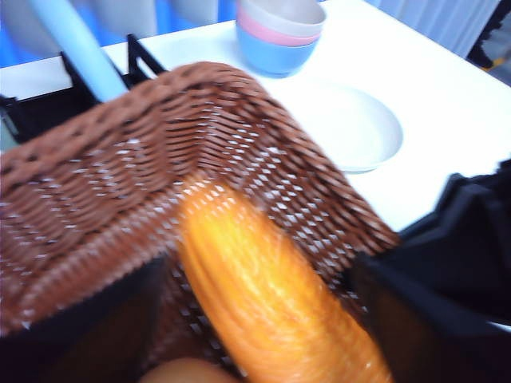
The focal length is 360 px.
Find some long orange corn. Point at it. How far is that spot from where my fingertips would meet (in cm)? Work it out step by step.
Where the fingertips would meet: at (261, 265), depth ~ 13.3 cm
Long orange corn: at (274, 313), depth ~ 20.5 cm
Forward = object depth - fingertip depth = 20.5 - 13.3 = 7.2 cm
Right of the fingertips ~ 0.7 cm
Down from the fingertips ~ 4.2 cm
Distance = sqrt(forward**2 + right**2 + down**2) = sqrt(7.2**2 + 0.7**2 + 4.2**2) = 8.4 cm
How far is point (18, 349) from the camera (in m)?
0.07
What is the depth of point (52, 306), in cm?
22.5
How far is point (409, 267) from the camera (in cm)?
17.6
